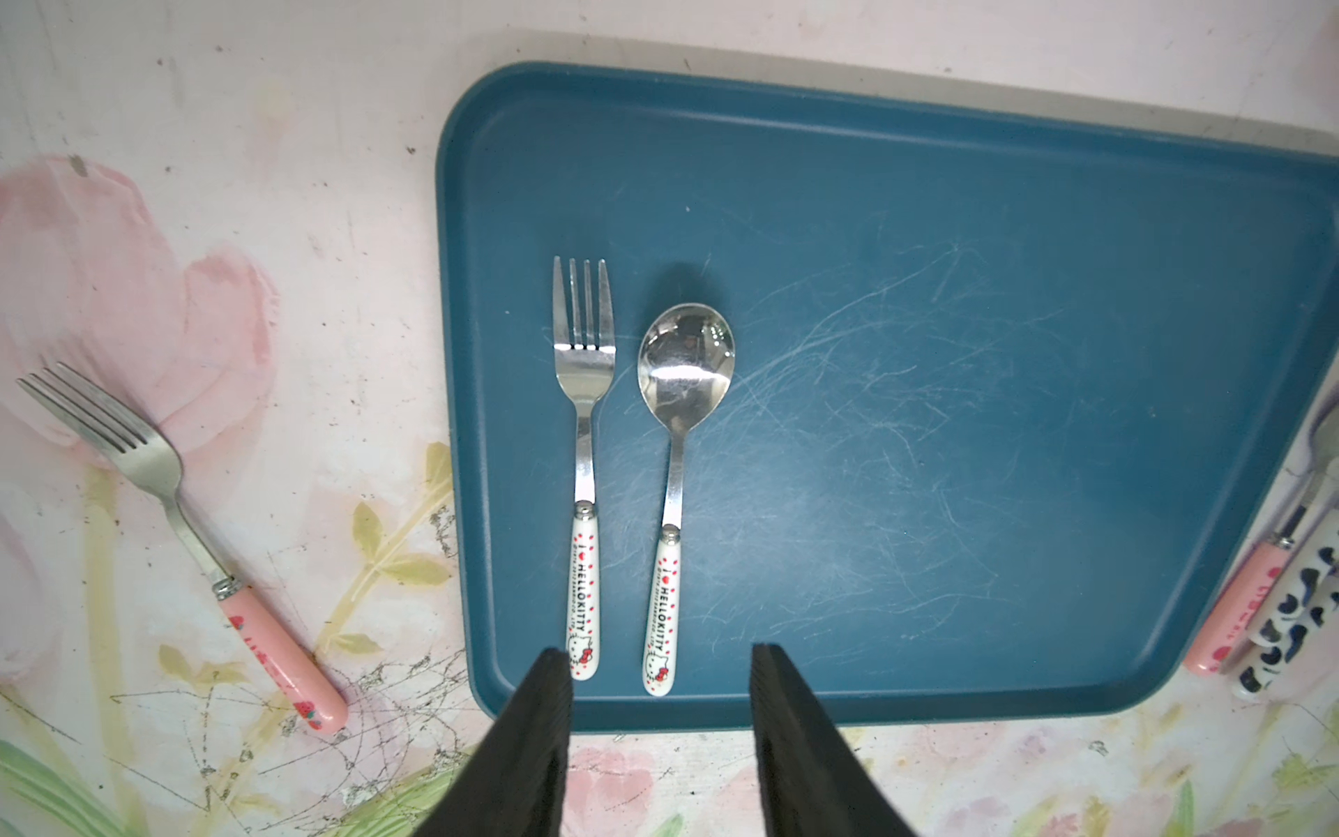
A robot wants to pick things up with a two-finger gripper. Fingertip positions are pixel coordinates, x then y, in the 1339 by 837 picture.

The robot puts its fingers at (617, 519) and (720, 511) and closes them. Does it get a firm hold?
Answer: Yes

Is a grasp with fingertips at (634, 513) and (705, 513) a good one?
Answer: Yes

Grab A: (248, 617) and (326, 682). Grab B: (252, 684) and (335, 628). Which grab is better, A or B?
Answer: B

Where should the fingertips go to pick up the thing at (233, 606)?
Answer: [[229, 638], [312, 614]]

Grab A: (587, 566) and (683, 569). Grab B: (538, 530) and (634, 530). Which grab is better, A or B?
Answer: B

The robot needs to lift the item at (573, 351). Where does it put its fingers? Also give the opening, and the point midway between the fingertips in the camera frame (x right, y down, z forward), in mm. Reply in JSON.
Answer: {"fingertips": [[524, 492], [646, 490]], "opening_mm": 52, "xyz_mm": [-33, 32, 201]}

